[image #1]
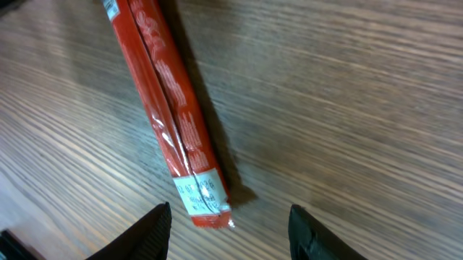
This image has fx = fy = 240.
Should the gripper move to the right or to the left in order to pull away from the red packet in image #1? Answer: Right
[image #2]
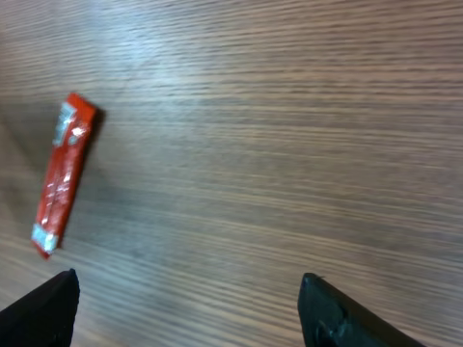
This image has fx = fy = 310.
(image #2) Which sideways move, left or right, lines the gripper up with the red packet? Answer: Left
